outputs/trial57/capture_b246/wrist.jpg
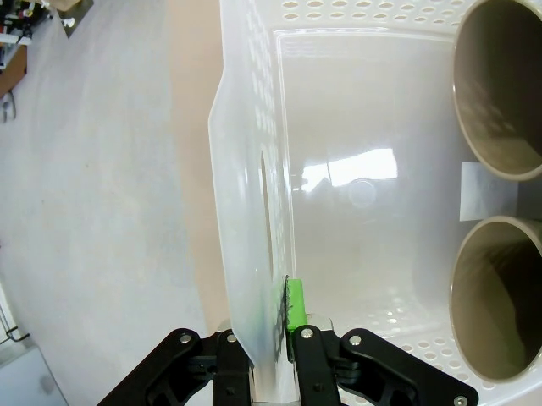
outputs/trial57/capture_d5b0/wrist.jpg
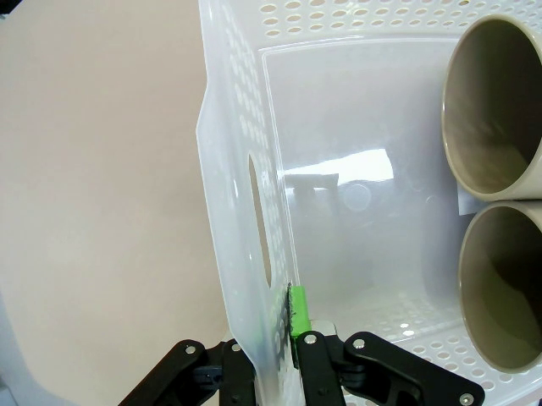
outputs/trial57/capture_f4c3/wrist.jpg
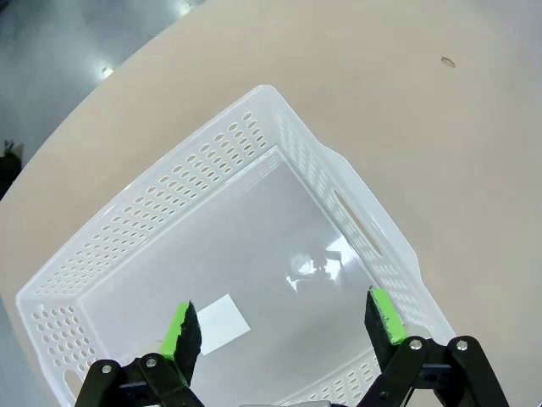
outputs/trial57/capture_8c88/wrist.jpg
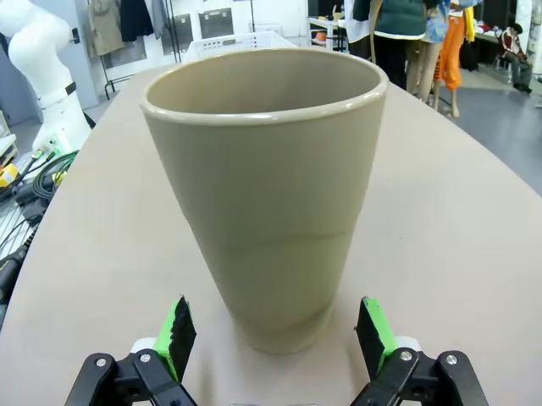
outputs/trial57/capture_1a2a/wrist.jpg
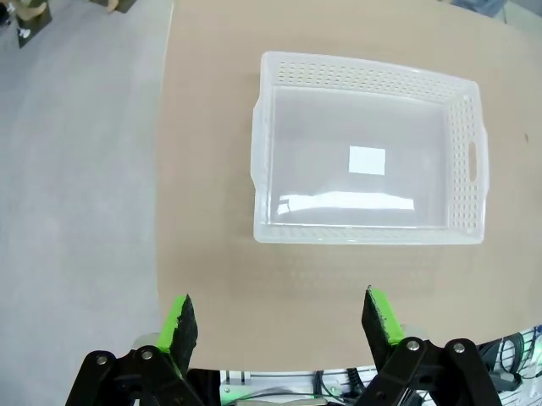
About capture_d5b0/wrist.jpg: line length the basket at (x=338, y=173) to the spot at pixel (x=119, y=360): 27.2 cm
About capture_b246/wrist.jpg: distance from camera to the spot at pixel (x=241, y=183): 10.4 cm
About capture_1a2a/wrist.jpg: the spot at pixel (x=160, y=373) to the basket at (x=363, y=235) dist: 29.9 cm
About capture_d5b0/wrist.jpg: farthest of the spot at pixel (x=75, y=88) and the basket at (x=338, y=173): The spot at pixel (x=75, y=88)
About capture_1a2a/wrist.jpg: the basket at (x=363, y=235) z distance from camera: 34.6 cm
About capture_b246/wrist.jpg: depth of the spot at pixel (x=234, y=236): 9.8 cm
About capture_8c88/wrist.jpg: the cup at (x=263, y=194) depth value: 8.1 cm
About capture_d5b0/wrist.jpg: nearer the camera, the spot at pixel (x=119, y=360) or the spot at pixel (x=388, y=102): The spot at pixel (x=388, y=102)
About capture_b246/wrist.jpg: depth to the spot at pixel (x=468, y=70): 14.7 cm
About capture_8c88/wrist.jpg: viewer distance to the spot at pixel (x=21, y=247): 40.4 cm
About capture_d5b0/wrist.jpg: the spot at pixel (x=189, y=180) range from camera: 22.2 cm
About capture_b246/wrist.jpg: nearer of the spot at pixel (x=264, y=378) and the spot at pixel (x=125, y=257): The spot at pixel (x=264, y=378)
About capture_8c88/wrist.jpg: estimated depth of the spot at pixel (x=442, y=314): 19.0 cm
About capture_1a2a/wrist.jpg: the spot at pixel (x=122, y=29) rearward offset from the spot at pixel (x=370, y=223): 86.3 cm
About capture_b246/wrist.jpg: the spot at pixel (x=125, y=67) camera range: 126.5 cm
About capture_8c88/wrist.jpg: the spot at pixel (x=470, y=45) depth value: 343.0 cm
